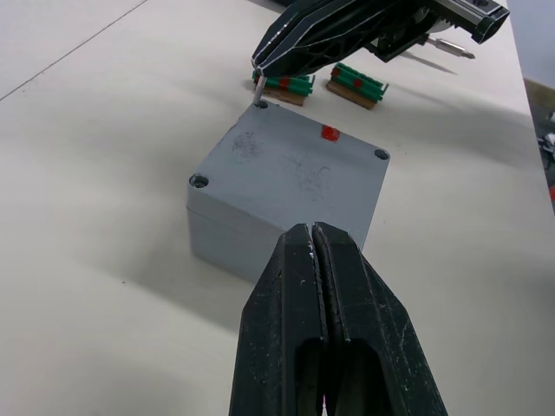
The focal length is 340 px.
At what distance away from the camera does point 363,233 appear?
0.462 feet

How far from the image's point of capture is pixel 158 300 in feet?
0.543

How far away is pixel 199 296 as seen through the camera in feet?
0.559

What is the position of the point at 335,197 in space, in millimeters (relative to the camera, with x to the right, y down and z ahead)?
(25, -5, 150)

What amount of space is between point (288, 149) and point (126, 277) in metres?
0.102

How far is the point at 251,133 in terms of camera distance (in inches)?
6.42

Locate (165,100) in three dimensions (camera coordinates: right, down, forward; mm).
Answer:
(-84, -80, 254)

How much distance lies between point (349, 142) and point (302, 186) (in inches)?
1.68

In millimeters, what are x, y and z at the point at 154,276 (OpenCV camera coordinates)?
(-62, 35, 172)

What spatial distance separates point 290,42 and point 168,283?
5.09 inches

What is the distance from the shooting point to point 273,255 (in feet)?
0.264

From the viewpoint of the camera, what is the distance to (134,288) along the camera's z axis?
16.7cm

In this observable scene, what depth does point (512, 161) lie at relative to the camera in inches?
11.70

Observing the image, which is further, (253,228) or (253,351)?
(253,228)

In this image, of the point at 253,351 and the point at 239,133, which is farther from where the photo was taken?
the point at 239,133

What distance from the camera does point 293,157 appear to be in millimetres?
159

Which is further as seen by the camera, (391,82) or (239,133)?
(391,82)

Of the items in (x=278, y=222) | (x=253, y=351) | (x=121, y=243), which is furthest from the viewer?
(x=121, y=243)

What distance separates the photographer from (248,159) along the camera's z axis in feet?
0.501

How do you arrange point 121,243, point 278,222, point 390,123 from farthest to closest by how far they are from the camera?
point 390,123, point 121,243, point 278,222

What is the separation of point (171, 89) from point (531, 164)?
31.5cm

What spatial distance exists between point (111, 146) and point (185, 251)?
0.301 feet

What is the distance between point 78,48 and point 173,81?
84mm
